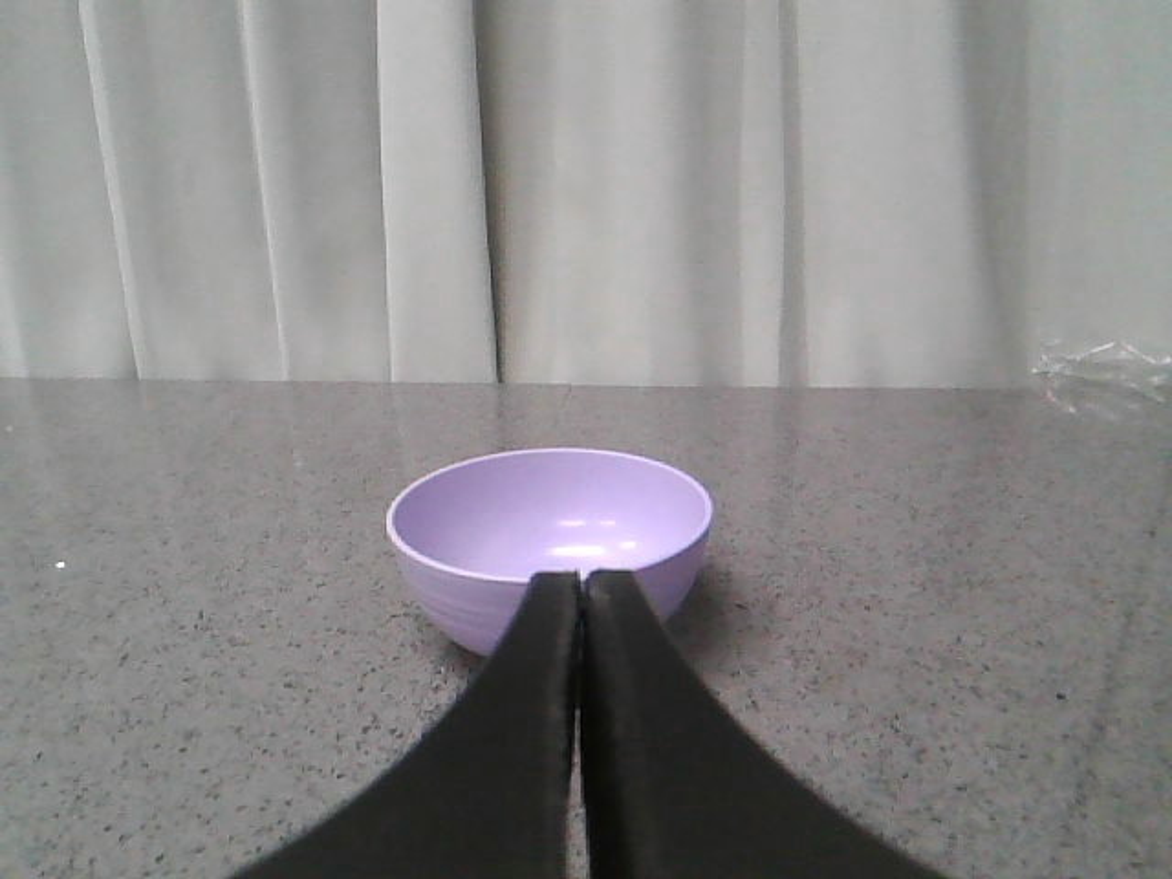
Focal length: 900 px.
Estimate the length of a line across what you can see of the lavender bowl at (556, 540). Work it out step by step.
Physical size ≈ 12.4 cm
Edges: (403, 571), (711, 509)
Size in the image = √((711 - 403)² + (571 - 509)²) = 314 px
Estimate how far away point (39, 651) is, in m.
0.39
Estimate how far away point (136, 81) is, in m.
0.73
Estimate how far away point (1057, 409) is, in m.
0.67
